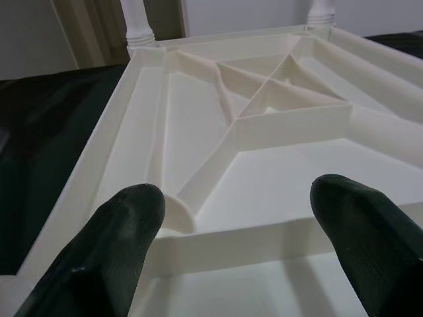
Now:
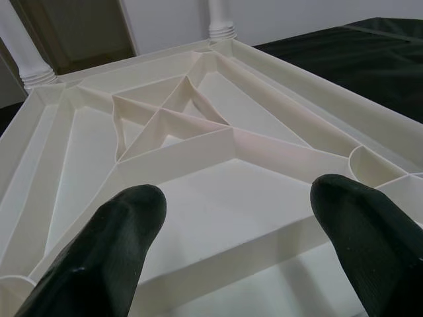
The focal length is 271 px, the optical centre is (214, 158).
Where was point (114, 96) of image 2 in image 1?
[218, 64]
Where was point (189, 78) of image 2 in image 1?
[292, 56]
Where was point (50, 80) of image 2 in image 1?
[151, 44]
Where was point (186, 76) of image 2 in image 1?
[289, 54]
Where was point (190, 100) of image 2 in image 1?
[287, 79]
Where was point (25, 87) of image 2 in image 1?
[128, 47]
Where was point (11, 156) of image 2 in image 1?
[124, 102]
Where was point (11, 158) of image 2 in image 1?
[124, 103]
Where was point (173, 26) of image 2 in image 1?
[266, 9]
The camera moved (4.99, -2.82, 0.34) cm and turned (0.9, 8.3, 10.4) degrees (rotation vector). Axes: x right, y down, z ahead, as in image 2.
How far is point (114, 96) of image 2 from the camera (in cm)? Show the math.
Same point in image 1: (218, 64)
Lens distortion: small
Without the rotation = (218, 64) rotated by (-0.9, -8.3, -10.4) degrees = (162, 72)
Shift in x = 162 - 114 = 48 px
Pixels from centre = 162 - 214 = -52 px
Depth = (focal length * move right - pixels from centre * move ahead) / shift = (271 * 4.99 - (-52) * 0.34) / 48 = (1352.29 - (-17.68)) / 48 = 1369.97 / 48 = 28.5 cm
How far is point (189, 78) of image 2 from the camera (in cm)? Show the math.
Same point in image 1: (292, 56)
Lens distortion: small
Without the rotation = (292, 56) rotated by (-0.9, -8.3, -10.4) degrees = (232, 55)
Shift in x = 232 - 189 = 43 px
Pixels from centre = 232 - 214 = 18 px
Depth = (focal length * move right - pixels from centre * move ahead) / shift = (271 * 4.99 - 18 * 0.34) / 43 = (1352.29 - 6.12) / 43 = 1346.17 / 43 = 31.3 cm
